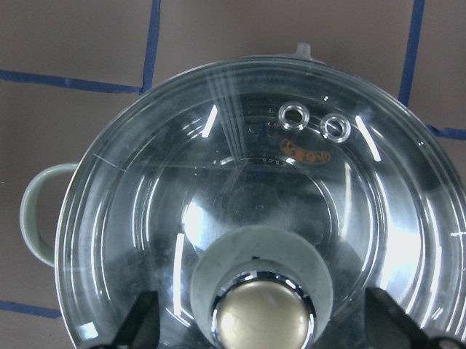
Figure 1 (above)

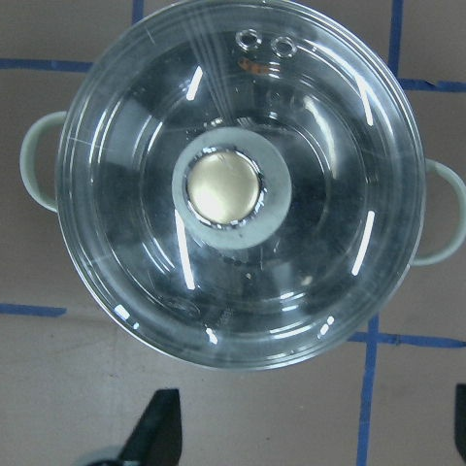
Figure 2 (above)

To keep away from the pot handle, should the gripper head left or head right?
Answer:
right
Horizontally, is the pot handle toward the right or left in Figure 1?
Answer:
left
